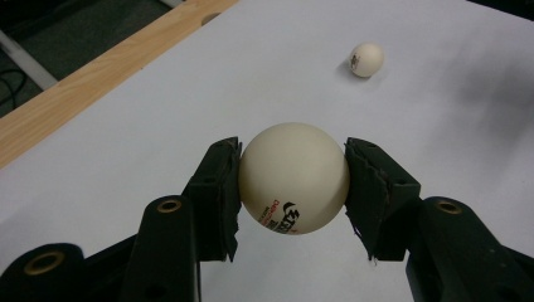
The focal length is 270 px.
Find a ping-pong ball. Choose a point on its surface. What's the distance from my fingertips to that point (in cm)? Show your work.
Where the fingertips would meet: at (290, 169), depth ≈ 11.4 cm
Ping-pong ball: at (365, 61), depth ≈ 31.5 cm
Forward = object depth − fingertip depth = 31.5 − 11.4 = 20.1 cm
Right of the fingertips ≈ 10.4 cm
Down from the fingertips ≈ -11.2 cm
Total distance = √(forward² + right² + down²) = √(20.1² + 10.4² + (-11.2)²) = 25.3 cm
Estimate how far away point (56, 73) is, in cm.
125.5
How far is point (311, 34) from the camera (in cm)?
38.7
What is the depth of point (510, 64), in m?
0.350
